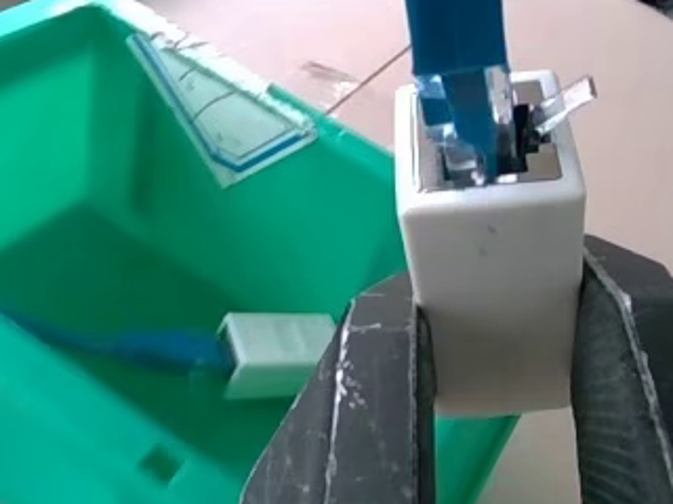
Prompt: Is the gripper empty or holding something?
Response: The gripper is holding a white connector-like block.

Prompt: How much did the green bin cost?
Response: The photo doesn't show what the green bin cost.

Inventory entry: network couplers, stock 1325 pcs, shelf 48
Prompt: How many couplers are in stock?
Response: The entry lists 1325 pcs of network couplers in stock.

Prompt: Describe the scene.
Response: Dark gripper fingers hold a white block-shaped connector with a blue cable or strap and a clear tab at its top. Below is a green plastic bin with another white connector and blue cable in it, and a clear label with a blue line stuck near its rim. The surface behind is pale and pinkish.

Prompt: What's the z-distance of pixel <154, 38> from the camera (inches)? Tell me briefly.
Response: Pixel <154, 38> is at a depth of 10.3 inches.

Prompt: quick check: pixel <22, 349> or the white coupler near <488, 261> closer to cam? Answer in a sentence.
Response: For pixel <22, 349> versus the white coupler near <488, 261>, closer to the camera is the white coupler near <488, 261>.

